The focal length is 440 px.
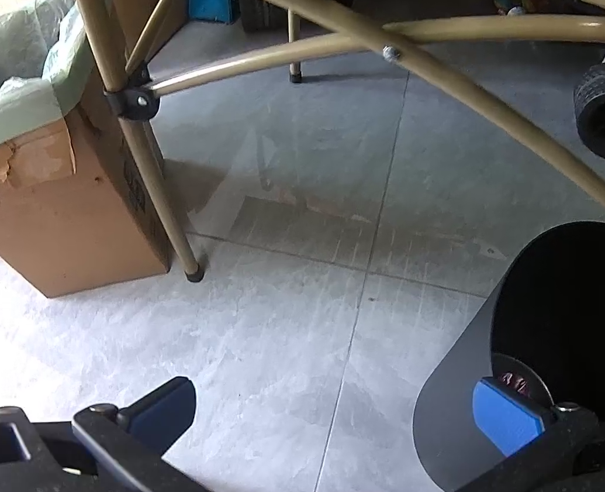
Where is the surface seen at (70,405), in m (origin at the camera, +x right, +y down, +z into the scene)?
(-0.309, 0.201, 0.488)

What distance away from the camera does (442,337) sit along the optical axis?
1.700 feet

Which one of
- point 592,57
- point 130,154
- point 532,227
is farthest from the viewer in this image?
point 592,57

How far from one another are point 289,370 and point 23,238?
14.16 inches

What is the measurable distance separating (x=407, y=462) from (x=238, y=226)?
38.5 cm

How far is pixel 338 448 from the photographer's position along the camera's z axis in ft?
1.50

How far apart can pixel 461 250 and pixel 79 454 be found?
0.57m

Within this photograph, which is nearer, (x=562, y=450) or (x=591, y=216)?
(x=562, y=450)

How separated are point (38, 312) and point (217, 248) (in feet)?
0.96

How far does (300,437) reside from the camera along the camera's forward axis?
18.32 inches

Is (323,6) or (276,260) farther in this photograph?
(276,260)

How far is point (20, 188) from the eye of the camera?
35.0cm

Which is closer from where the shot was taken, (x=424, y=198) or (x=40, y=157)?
(x=40, y=157)

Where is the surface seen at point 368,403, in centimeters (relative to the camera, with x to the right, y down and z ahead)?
(7.6, 18.3, 48.3)

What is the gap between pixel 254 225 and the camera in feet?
2.02

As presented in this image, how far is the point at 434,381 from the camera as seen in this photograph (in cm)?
39.4

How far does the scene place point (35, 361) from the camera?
1.702 ft

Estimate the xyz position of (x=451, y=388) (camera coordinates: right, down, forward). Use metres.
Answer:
(0.116, 0.111, 0.315)

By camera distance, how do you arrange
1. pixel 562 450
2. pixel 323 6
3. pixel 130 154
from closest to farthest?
pixel 562 450 → pixel 323 6 → pixel 130 154

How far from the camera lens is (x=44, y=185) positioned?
379 mm

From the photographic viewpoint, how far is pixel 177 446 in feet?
1.52

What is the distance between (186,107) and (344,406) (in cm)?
57.9

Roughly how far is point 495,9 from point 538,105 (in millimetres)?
406
